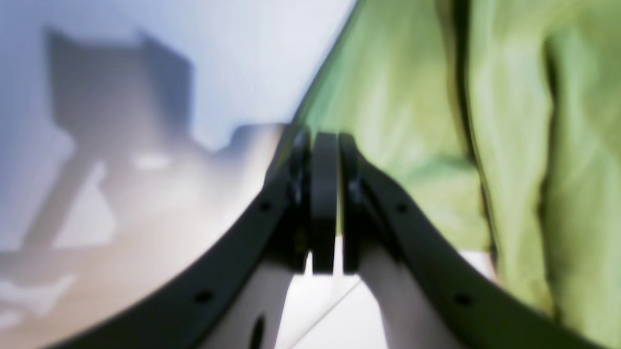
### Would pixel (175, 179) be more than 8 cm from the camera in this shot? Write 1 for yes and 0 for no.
1

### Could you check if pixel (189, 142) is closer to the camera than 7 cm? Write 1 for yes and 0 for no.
0

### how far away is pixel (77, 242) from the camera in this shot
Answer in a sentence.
The depth of pixel (77, 242) is 13.2 cm.

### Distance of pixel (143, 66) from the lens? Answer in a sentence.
Looking through the camera, pixel (143, 66) is about 11.6 cm away.

